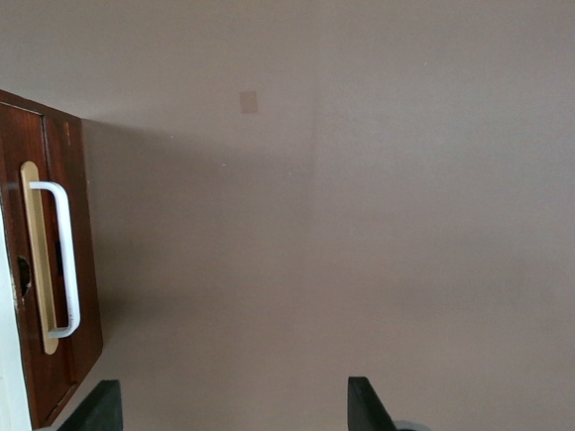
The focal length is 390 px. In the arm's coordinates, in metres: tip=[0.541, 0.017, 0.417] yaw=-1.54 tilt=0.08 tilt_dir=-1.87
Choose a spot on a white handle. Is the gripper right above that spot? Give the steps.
White handle: pixel (56, 188)
Spot straight below the gripper: (230, 226)
Offset right in the picture: about -0.177 m
Offset up in the picture: about 0.064 m
Picture right, in the arm's axes = (cos(yaw), sin(yaw)) = (cos(-1.54), sin(-1.54)) = (0.031, -1.000)
Picture up, in the arm's axes = (-sin(yaw), cos(yaw)) = (1.000, 0.031)
Move = offset right * picture right + offset up * picture up = -0.177 * (0.031, -1.000) + 0.064 * (1.000, 0.031) = (0.059, 0.179) m
Goal = tip + move = (0.541, 0.017) + (0.059, 0.179) = (0.600, 0.196) m
Distance to move = sqrt(0.059^2 + 0.179^2) = 0.188 m
Lined up (within 0.02 m)? 0.188 >= 0.02, so no
